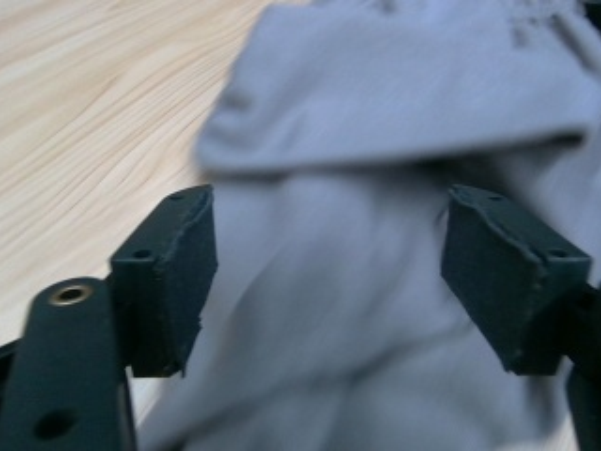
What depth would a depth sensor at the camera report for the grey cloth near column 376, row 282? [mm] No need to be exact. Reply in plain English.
The estimated depth of the grey cloth near column 376, row 282 from the camera is 151 millimeters.
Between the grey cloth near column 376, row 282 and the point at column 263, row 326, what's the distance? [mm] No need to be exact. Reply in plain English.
The distance separating the grey cloth near column 376, row 282 and the point at column 263, row 326 is roughly 45 millimeters.
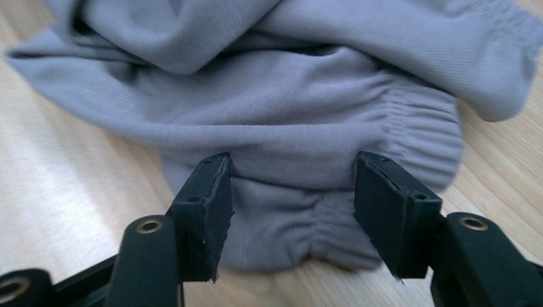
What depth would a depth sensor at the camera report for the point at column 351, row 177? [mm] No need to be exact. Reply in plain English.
The estimated depth of the point at column 351, row 177 from the camera is 103 millimeters.
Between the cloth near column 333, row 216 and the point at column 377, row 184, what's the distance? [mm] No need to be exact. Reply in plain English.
The distance separating the cloth near column 333, row 216 and the point at column 377, row 184 is roughly 24 millimeters.
